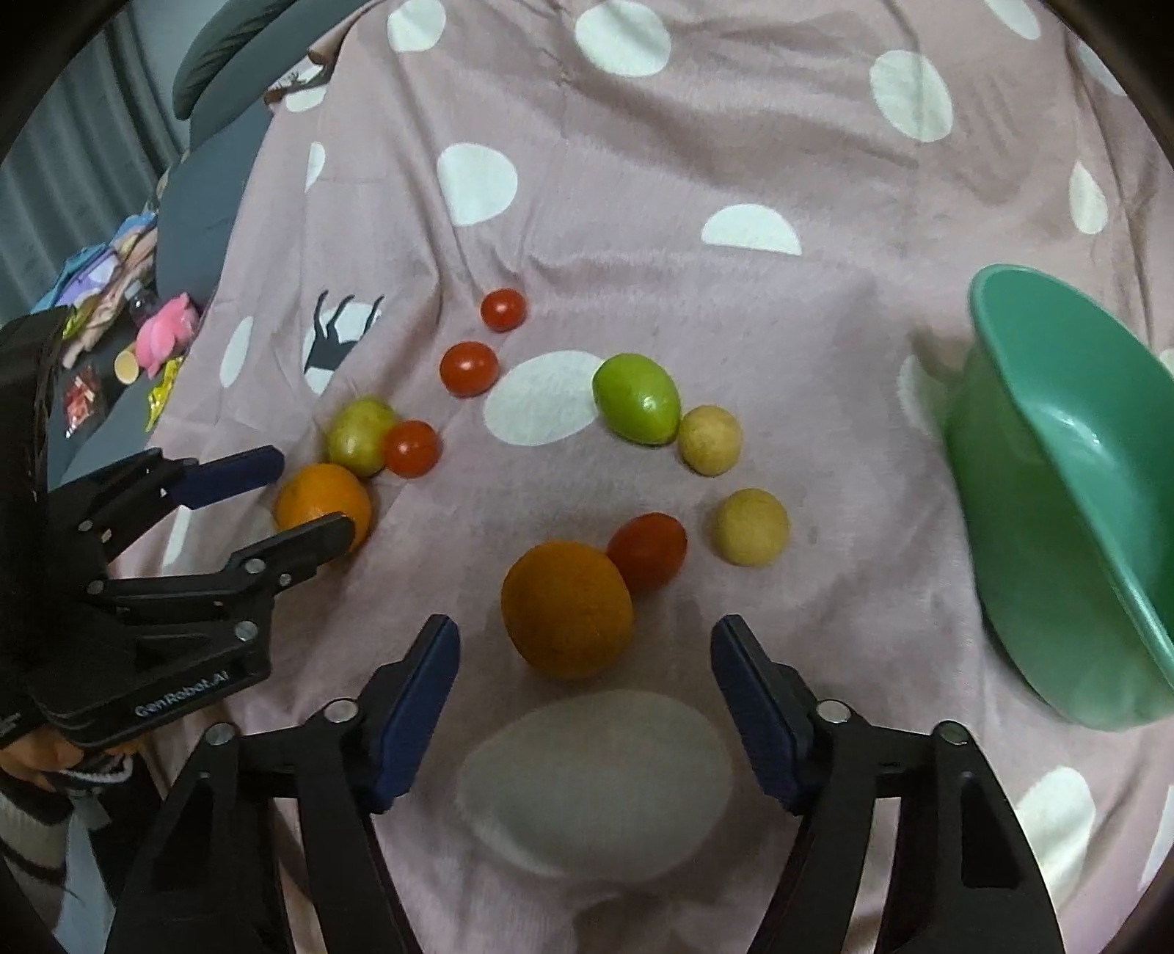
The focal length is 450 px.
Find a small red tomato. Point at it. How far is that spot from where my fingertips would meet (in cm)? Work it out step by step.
Where the fingertips would meet: at (588, 627), depth ≈ 12.9 cm
Small red tomato: at (650, 544), depth ≈ 14.2 cm
Ahead = object depth - fingertip depth = 14.2 - 12.9 = 1.3 cm
Right of the fingertips ≈ 2.0 cm
Down from the fingertips ≈ -2.3 cm
Total distance = √(ahead² + right² + down²) = √(1.3² + 2.0² + (-2.3)²) = 3.3 cm
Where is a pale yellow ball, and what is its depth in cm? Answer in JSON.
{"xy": [752, 525], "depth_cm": 13.9}
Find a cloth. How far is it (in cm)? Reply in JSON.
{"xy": [760, 197], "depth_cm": 24.4}
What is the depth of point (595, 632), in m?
0.119
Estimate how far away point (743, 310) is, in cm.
22.3
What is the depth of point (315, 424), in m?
0.203
